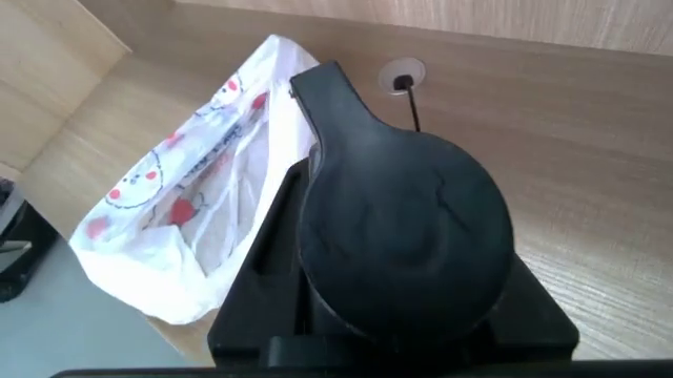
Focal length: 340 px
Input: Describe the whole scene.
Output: A white plastic bag with red cartoon prints sits open on a light wood surface. A black device with a rounded top fills much of the middle of the view. Behind it, a dark cable goes into a round hole in the wood, and grey floor shows at the lower left.
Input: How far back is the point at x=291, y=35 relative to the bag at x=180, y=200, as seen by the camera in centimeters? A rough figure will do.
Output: 10 centimeters
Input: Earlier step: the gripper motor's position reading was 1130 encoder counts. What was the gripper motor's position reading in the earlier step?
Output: The gripper motor's position reading was 1130 encoder counts.
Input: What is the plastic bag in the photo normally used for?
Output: Carrying or holding things
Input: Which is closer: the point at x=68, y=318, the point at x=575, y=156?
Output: the point at x=575, y=156
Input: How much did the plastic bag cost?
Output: Can't tell from the photo
